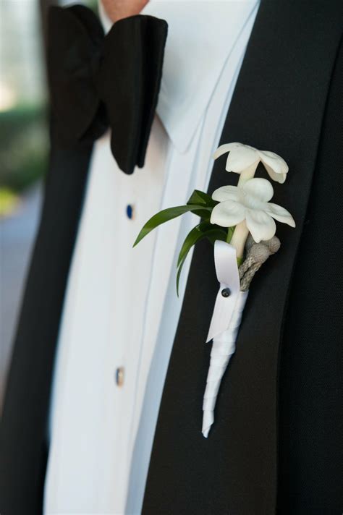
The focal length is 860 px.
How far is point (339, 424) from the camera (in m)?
0.309
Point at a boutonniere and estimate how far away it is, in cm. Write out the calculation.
Position in the image: (231, 247)
Edges: (203, 434), (247, 145)
Span in pixels = sqrt((247 - 203)^2 + (434 - 145)^2) = 292 px
True span ≈ 10.4 cm
Depth = focal length * true span / span in pixels = 860 * 10.4 / 292 = 30.6 cm
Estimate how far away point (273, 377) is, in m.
0.299
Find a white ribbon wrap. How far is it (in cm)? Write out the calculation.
Position in the image: (222, 325)
Edges: (206, 437), (231, 246)
Span in pixels = sqrt((231 - 206)^2 + (437 - 246)^2) = 193 px
True span ≈ 7.0 cm
Depth = focal length * true span / span in pixels = 860 * 7.0 / 193 = 31.2 cm
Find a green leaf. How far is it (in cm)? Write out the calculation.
Position in the image: (168, 217)
Edges: (133, 244), (202, 204)
Span in pixels = sqrt((202 - 133)^2 + (244 - 204)^2) = 80 px
True span ≈ 2.9 cm
Depth = focal length * true span / span in pixels = 860 * 2.9 / 80 = 31.2 cm
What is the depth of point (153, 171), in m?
0.384
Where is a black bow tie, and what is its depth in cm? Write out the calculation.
Position in the image: (106, 79)
Edges: (87, 8), (127, 173)
Span in pixels = sqrt((127 - 87)^2 + (173 - 8)^2) = 170 px
True span ≈ 7.4 cm
Depth = focal length * true span / span in pixels = 860 * 7.4 / 170 = 37.4 cm
